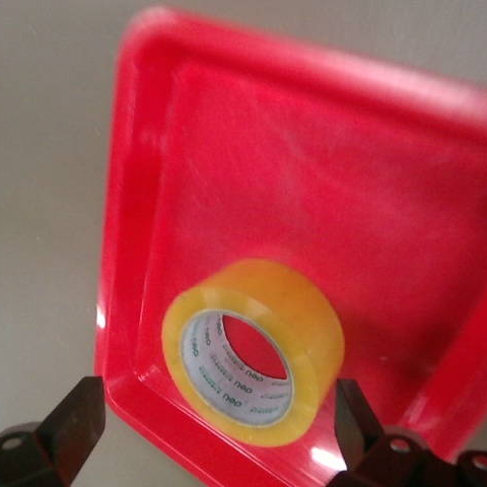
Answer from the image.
How much jaw opening does the tape at (253, 350) require (cm)? Answer: ~10.1 cm
what depth is the tape at (253, 350) at
[cm] Answer: ~29.5 cm
